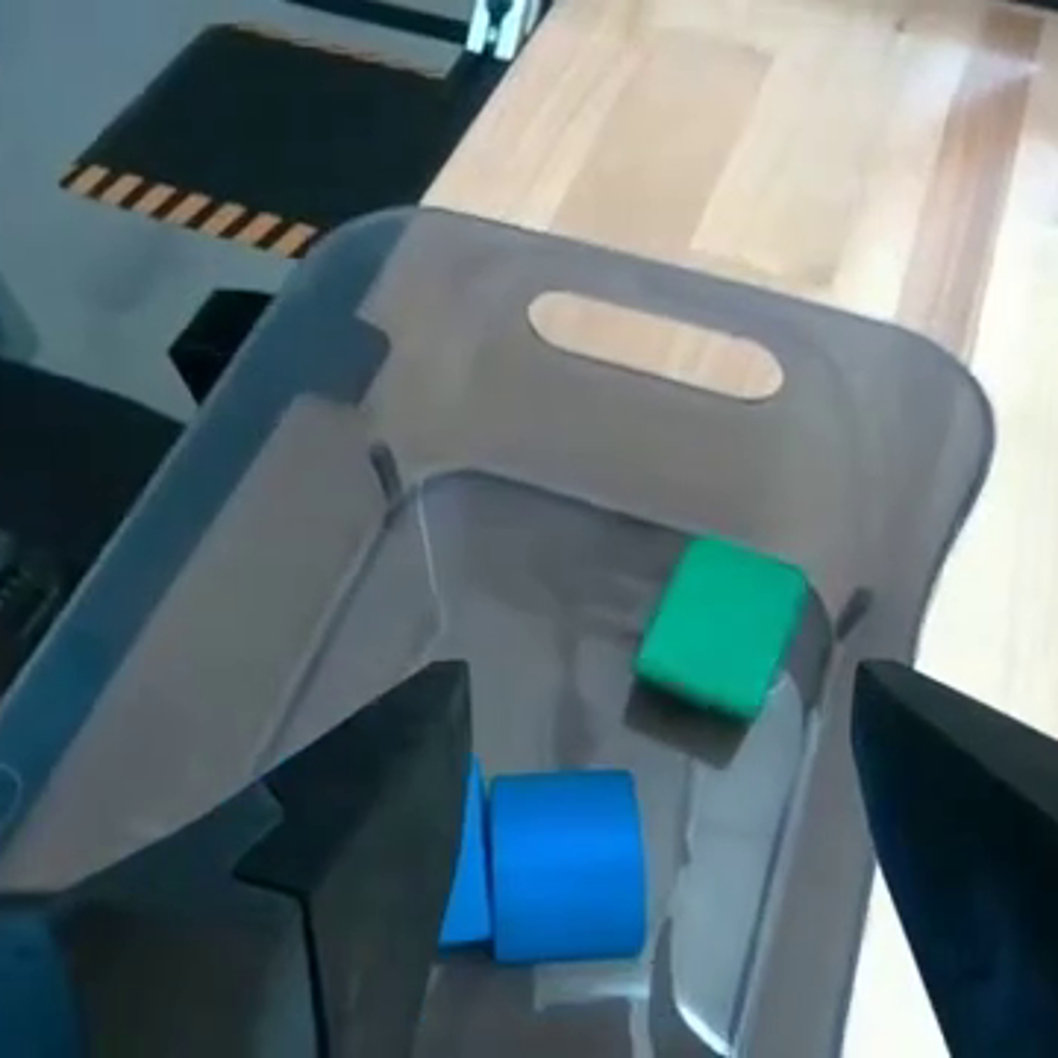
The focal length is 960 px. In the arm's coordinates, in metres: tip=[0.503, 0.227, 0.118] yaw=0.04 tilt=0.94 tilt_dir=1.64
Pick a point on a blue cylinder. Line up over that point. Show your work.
Blue cylinder: pixel (562, 812)
Where the gripper would land: (646, 883)
Offset right in the picture ≈ -0.016 m
Offset up in the picture ≈ 0.013 m
Picture right, in the arm's axes = (cos(yaw), sin(yaw)) = (cos(0.04), sin(0.04)) = (0.999, 0.040)
Picture up, in the arm's axes = (-sin(yaw), cos(yaw)) = (-0.040, 0.999)
Move = offset right · picture right + offset up · picture up = -0.016 · (0.999, 0.040) + 0.013 · (-0.040, 0.999) = (-0.017, 0.012) m
Goal = tip + move = (0.503, 0.227) + (-0.017, 0.012) = (0.486, 0.239) m
Distance to move = √((-0.017)² + 0.012²) = 0.021 m
Lined up already (within 0.02 m)? 0.021 ≥ 0.02, so no
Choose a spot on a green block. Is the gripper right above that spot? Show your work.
Green block: pixel (721, 630)
Where the gripper would land: (646, 883)
Offset right in the picture ≈ 0.019 m
Offset up in the picture ≈ 0.054 m
Picture right, in the arm's axes = (cos(yaw), sin(yaw)) = (cos(0.04), sin(0.04)) = (0.999, 0.040)
Picture up, in the arm's axes = (-sin(yaw), cos(yaw)) = (-0.040, 0.999)
Move = offset right · picture right + offset up · picture up = 0.019 · (0.999, 0.040) + 0.054 · (-0.040, 0.999) = (0.017, 0.055) m
Goal = tip + move = (0.503, 0.227) + (0.017, 0.055) = (0.520, 0.282) m
Distance to move = √(0.017² + 0.055²) = 0.058 m
Lined up (within 0.02 m)? 0.058 ≥ 0.02, so no
